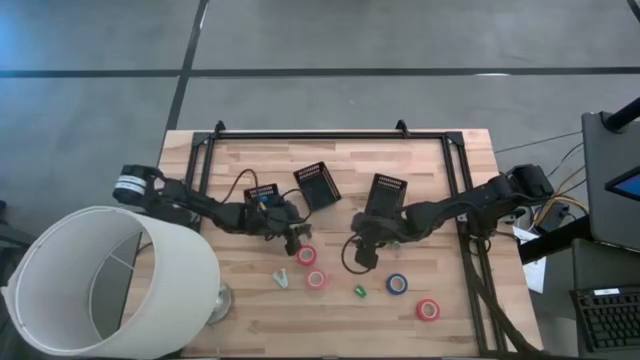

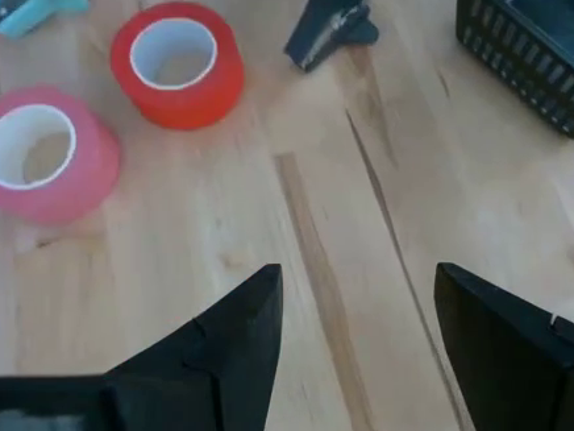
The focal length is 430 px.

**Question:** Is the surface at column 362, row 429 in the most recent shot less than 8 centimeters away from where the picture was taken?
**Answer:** no

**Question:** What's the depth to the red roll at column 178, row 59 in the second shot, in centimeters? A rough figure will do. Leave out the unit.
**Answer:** 24

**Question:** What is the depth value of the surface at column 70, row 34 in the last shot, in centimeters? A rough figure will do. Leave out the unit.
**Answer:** 25

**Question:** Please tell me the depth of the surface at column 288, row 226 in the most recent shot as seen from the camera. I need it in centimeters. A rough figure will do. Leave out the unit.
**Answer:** 21

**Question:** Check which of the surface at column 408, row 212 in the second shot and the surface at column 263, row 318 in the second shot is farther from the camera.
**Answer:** surface at column 408, row 212 in the second shot

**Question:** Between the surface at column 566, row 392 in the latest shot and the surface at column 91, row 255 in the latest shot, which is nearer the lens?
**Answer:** surface at column 566, row 392 in the latest shot

